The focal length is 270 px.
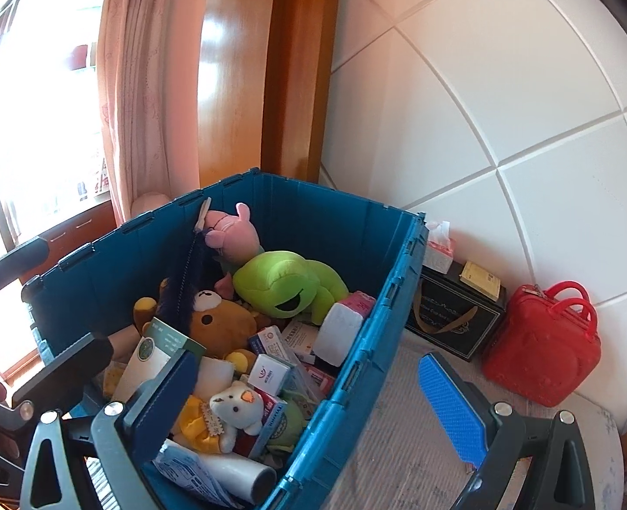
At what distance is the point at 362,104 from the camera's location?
59.5 centimetres

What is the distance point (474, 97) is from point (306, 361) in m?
0.63

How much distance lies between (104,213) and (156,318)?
48.79 inches

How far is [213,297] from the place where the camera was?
0.34 metres

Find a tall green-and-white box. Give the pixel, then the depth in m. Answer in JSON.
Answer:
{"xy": [154, 354], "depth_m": 0.243}

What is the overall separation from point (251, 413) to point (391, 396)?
0.36 m

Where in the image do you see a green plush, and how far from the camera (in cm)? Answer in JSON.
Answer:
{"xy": [288, 285], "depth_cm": 36.2}

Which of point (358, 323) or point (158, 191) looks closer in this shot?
point (358, 323)

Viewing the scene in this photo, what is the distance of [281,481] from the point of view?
0.372ft

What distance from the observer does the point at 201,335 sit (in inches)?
11.88

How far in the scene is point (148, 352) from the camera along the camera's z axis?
0.25 m

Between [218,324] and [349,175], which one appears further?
[349,175]

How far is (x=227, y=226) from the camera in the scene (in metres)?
0.42

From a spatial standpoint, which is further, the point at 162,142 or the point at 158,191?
the point at 158,191

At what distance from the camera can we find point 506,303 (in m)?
0.50

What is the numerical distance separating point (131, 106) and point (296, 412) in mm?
1353

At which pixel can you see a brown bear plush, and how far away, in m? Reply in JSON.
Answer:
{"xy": [219, 320], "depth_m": 0.320}

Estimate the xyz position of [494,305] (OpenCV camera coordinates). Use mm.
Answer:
(395, 100, 475)

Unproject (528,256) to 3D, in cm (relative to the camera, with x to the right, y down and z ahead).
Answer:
(51.6, -0.9, 48.6)

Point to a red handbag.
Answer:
(541,351)

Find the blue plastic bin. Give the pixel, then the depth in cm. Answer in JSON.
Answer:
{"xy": [350, 398], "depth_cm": 17.0}

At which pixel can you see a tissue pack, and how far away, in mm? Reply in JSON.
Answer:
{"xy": [439, 246], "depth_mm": 531}

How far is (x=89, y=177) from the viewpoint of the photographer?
1155 millimetres
